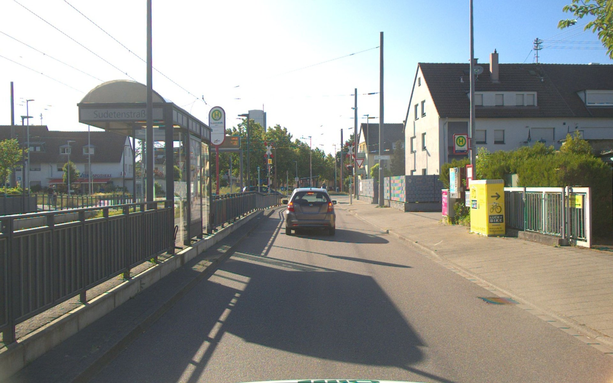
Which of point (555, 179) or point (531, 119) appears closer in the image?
point (555, 179)

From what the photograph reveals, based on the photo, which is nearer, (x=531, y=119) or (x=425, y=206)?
(x=425, y=206)

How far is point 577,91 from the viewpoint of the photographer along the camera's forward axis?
43.7 meters

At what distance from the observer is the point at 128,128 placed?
10.9 meters

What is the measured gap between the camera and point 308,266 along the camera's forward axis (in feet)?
33.5

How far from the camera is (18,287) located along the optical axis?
4.24 metres

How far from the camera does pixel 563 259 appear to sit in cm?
981

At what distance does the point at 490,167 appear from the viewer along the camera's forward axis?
54.2 ft

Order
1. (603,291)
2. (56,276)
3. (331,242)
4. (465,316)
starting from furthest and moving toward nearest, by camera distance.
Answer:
(331,242) > (603,291) > (465,316) > (56,276)

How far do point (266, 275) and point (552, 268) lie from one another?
5023 millimetres

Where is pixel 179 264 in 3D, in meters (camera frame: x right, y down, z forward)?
(-2.38, 1.31, 9.31)

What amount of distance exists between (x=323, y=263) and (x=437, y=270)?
7.83ft

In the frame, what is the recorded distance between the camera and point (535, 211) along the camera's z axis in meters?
13.2

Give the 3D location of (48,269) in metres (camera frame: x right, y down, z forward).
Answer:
(-2.41, 0.71, 4.72)

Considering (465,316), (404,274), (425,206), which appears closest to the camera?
(465,316)

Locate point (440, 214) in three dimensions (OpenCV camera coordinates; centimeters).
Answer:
(600, 118, 2396)

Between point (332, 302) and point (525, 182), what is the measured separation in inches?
355

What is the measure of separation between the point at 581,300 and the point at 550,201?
6.02 meters

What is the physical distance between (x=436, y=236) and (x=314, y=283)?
25.2ft

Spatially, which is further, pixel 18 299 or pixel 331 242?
pixel 331 242

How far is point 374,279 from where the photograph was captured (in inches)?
348

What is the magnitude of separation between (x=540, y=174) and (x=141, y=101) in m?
9.67

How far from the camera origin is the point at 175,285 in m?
7.56
